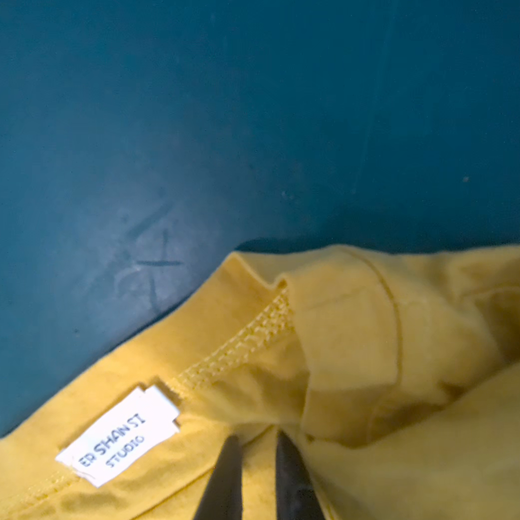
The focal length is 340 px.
If the left and right halves of the photo were swapped, would the part of the mustard-yellow t-shirt at (x=441, y=374) end up in the left half?
yes
If the image were rotated a full 360 degrees, which side would the mustard-yellow t-shirt at (x=441, y=374) be on, left or right?
right
